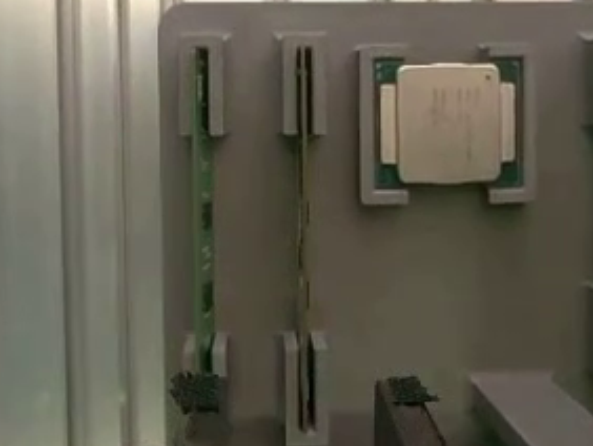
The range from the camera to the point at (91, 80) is 309 mm.
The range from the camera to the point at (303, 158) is 300 mm.
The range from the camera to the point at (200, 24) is 304 mm.
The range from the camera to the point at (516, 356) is 326 mm.
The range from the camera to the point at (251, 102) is 307 mm.
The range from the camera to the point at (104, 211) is 314 mm.
